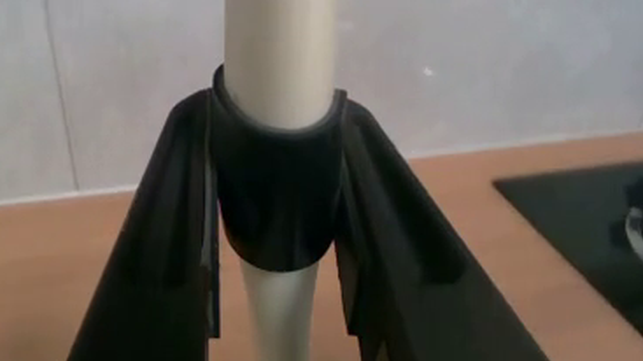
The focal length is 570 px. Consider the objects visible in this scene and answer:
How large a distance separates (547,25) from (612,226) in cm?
26.0

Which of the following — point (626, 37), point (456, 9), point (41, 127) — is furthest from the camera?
point (626, 37)

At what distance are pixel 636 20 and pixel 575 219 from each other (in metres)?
0.301

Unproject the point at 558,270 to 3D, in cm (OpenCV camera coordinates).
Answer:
(24.4, 9.3, 65.5)

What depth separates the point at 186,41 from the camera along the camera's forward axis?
0.607 m

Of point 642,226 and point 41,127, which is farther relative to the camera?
point 642,226

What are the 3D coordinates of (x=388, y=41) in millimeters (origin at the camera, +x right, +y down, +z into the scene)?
(77, -168, 698)

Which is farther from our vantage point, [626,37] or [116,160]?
[626,37]

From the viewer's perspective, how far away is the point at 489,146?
0.862 meters

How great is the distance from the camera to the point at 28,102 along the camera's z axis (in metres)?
0.583

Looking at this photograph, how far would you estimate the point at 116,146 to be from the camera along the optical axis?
25.69 inches

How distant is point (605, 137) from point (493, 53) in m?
0.281

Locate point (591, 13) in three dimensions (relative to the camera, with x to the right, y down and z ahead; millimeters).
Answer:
(343, -217, 784)

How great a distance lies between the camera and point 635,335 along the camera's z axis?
59.2cm

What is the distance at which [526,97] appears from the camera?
32.76 inches

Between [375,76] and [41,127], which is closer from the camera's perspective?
[41,127]

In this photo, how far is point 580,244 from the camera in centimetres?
69.4

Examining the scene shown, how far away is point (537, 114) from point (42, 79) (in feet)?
2.174

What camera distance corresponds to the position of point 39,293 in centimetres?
50.9

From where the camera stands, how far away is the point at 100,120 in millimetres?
626

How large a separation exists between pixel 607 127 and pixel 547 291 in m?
0.410

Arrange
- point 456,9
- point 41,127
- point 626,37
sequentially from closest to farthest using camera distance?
point 41,127, point 456,9, point 626,37

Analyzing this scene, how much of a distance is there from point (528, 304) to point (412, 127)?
0.923 feet
